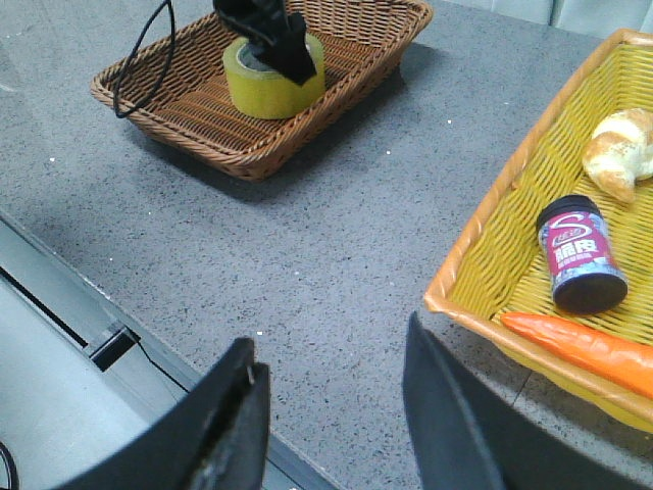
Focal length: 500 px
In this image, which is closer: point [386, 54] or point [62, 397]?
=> point [386, 54]
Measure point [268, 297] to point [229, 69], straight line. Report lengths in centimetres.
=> 26.3
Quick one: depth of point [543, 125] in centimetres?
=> 43.4
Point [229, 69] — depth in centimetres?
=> 53.4
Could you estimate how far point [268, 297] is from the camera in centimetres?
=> 41.0
